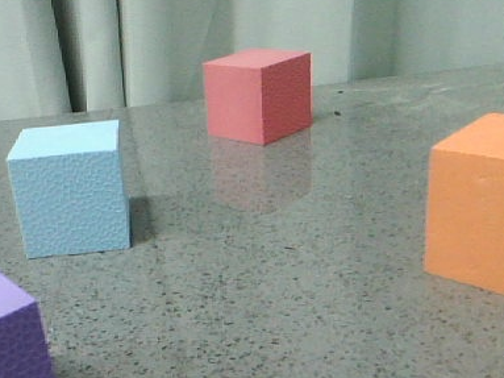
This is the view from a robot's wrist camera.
Should the pink cube at (x=258, y=90) go down or up in the frame in order to reach the smoother blue block at (x=65, y=169)?
=> Down.
Is it left or right that the smoother blue block at (x=65, y=169) needs to move in order to be horizontally centred in the image?
=> Right.
width of the smoother blue block at (x=65, y=169) less than 0.12 m? Return a boolean.
=> True
To reach the smoother blue block at (x=65, y=169), does the pink cube at (x=258, y=90) need to go left or right, judging by the image?
=> Left.
